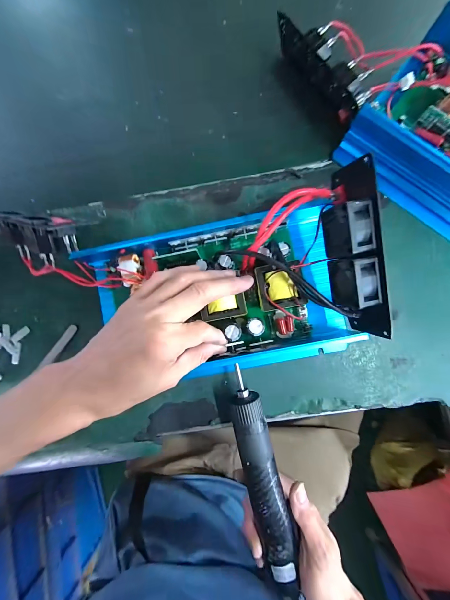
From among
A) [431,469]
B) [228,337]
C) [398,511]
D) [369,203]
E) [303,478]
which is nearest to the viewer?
[369,203]

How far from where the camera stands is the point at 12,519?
0.53 metres

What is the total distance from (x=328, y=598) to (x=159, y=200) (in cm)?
43.5

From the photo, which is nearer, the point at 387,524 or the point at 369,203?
the point at 369,203

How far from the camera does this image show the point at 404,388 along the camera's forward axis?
10.86 inches

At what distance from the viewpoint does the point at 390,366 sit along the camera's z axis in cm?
27.7

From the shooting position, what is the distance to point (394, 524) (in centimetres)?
90.0

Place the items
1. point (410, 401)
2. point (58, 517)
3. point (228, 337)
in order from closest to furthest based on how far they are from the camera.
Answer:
point (228, 337) → point (410, 401) → point (58, 517)

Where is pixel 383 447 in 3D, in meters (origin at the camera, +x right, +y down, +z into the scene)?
(0.564, 0.528, 0.902)

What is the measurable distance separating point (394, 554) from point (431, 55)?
1205 mm

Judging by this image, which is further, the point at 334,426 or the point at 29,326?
the point at 334,426

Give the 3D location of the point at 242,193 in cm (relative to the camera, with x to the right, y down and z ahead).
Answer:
(2.0, -12.6, 29.2)

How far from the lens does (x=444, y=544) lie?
2.646ft

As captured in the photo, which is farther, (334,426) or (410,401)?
(334,426)

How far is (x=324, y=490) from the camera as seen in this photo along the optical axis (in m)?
0.42

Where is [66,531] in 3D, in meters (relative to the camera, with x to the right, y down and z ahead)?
(-0.449, 0.651, 0.682)

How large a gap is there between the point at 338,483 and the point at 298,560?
0.735 ft

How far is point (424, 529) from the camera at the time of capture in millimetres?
846

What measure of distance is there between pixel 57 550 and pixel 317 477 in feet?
2.42

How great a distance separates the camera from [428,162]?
0.25 meters

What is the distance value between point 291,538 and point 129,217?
0.38 m

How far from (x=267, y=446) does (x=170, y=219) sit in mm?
270

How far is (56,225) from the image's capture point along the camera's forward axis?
22.6 centimetres
